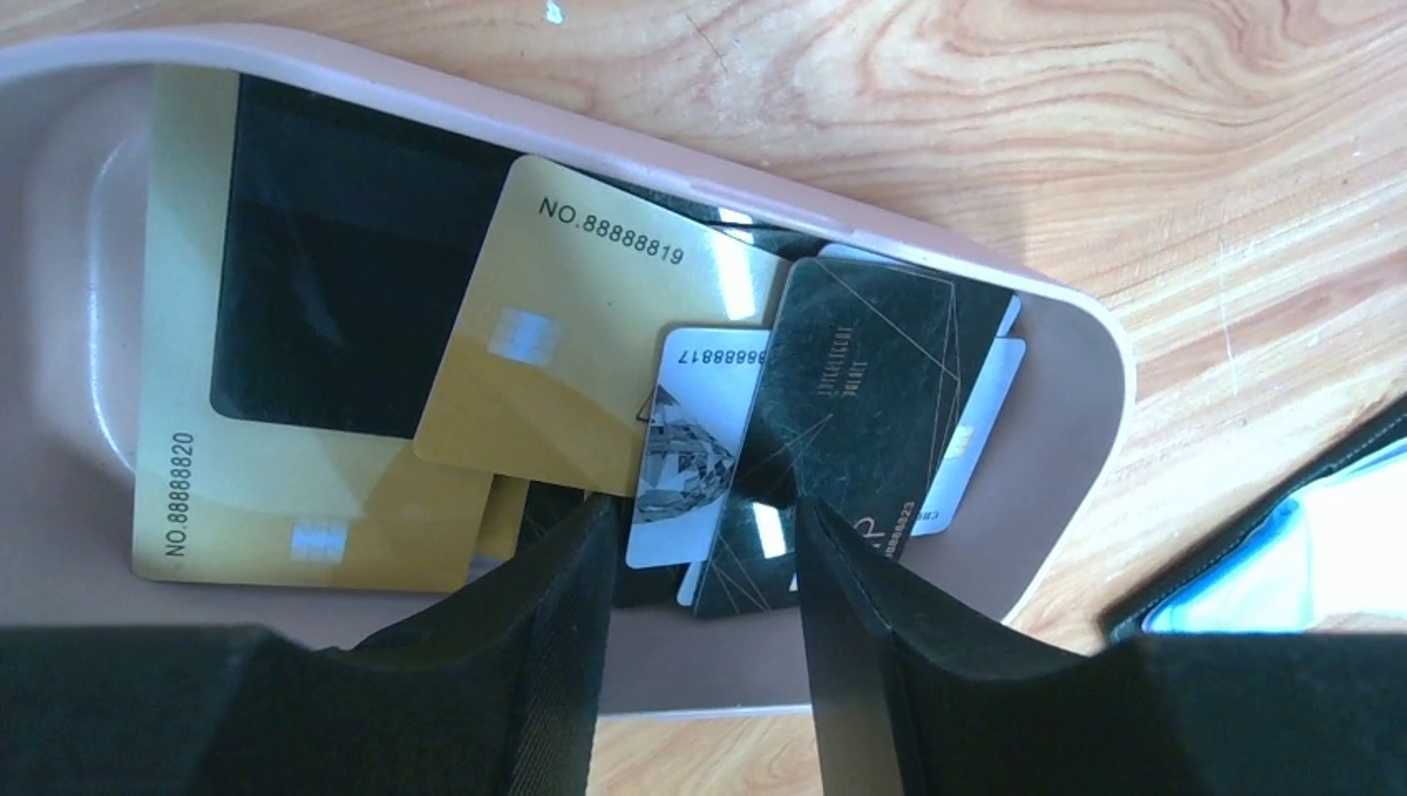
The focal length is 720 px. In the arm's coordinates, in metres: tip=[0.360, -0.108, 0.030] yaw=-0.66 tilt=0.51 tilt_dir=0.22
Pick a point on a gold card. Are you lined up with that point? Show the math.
Gold card: at (603, 272)
Going straight down, the gripper lands at: (712, 494)
Error right in the picture ≈ -0.021 m
Error up in the picture ≈ 0.051 m
Picture right, in the arm's axes = (cos(yaw), sin(yaw)) = (cos(-0.66), sin(-0.66)) = (0.790, -0.613)
Picture up, in the arm's axes = (-sin(yaw), cos(yaw)) = (0.613, 0.790)
Move = error right × picture right + error up × picture up = -0.021 × (0.790, -0.613) + 0.051 × (0.613, 0.790) = (0.015, 0.053) m
New position = tip + move = (0.360, -0.108) + (0.015, 0.053) = (0.375, -0.055) m
Length of the move = √(0.015² + 0.053²) = 0.055 m
Lined up (within 0.02 m)? 0.055 ≥ 0.02, so no
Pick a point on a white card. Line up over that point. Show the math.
White card: at (710, 364)
Going straight down, the gripper lands at: (712, 494)
Error right in the picture ≈ -0.002 m
Error up in the picture ≈ 0.032 m
Picture right, in the arm's axes = (cos(yaw), sin(yaw)) = (cos(-0.66), sin(-0.66)) = (0.790, -0.613)
Picture up, in the arm's axes = (-sin(yaw), cos(yaw)) = (0.613, 0.790)
Move = error right × picture right + error up × picture up = -0.002 × (0.790, -0.613) + 0.032 × (0.613, 0.790) = (0.018, 0.027) m
New position = tip + move = (0.360, -0.108) + (0.018, 0.027) = (0.378, -0.081) m
Length of the move = √(0.018² + 0.027²) = 0.032 m
Lined up to begin with (within 0.02 m)? 0.032 ≥ 0.02, so no
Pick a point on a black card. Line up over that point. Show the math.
Black card: at (886, 327)
Going straight down, the gripper lands at: (712, 494)
Error right in the picture ≈ 0.032 m
Error up in the picture ≈ 0.035 m
Picture right, in the arm's axes = (cos(yaw), sin(yaw)) = (cos(-0.66), sin(-0.66)) = (0.790, -0.613)
Picture up, in the arm's axes = (-sin(yaw), cos(yaw)) = (0.613, 0.790)
Move = error right × picture right + error up × picture up = 0.032 × (0.790, -0.613) + 0.035 × (0.613, 0.790) = (0.047, 0.008) m
New position = tip + move = (0.360, -0.108) + (0.047, 0.008) = (0.407, -0.100) m
Length of the move = √(0.047² + 0.008²) = 0.048 m
Lined up to begin with (within 0.02 m)? 0.048 ≥ 0.02, so no
